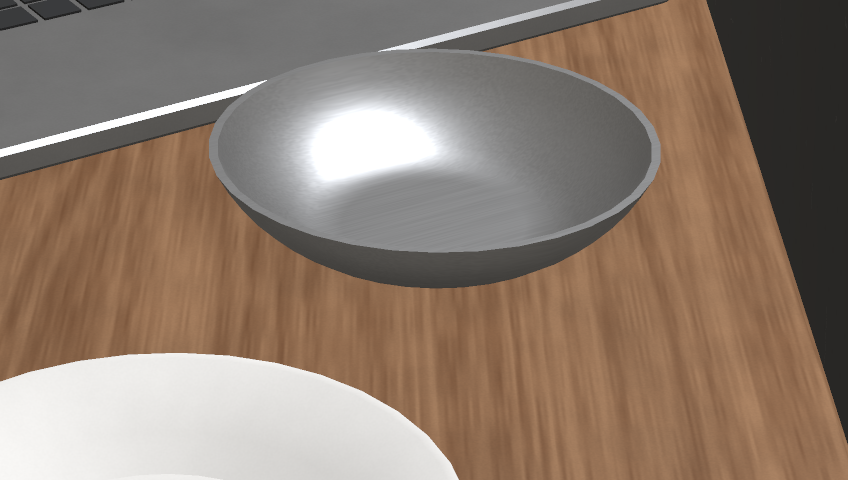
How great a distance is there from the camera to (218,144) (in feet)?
2.543

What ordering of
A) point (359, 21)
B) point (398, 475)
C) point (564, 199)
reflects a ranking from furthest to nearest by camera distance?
1. point (359, 21)
2. point (564, 199)
3. point (398, 475)

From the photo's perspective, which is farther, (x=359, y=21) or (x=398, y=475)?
(x=359, y=21)

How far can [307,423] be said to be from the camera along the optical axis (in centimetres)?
66.3

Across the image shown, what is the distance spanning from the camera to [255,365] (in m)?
0.678

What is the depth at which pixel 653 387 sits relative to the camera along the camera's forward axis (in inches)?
27.99

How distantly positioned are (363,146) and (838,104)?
26.3 cm

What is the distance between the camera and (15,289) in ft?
2.489

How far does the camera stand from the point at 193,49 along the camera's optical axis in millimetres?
896

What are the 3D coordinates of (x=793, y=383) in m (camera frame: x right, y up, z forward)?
(0.114, -0.044, 0.714)

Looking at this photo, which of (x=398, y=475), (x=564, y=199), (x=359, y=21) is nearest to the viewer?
(x=398, y=475)

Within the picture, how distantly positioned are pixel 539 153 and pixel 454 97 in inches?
1.59

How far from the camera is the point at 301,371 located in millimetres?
675

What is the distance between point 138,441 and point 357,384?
0.077 m

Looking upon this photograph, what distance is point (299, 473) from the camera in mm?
654

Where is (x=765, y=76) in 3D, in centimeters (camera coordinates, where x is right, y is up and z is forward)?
(17.4, 8.3, 118.4)

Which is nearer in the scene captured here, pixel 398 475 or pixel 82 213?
pixel 398 475

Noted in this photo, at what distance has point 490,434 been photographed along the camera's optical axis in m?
0.687

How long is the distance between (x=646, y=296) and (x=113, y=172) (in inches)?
7.96

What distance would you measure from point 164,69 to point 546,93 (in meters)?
0.151

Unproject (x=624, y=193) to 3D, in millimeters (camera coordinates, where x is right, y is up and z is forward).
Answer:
(67, 16, 775)

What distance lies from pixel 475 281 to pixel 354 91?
127 millimetres
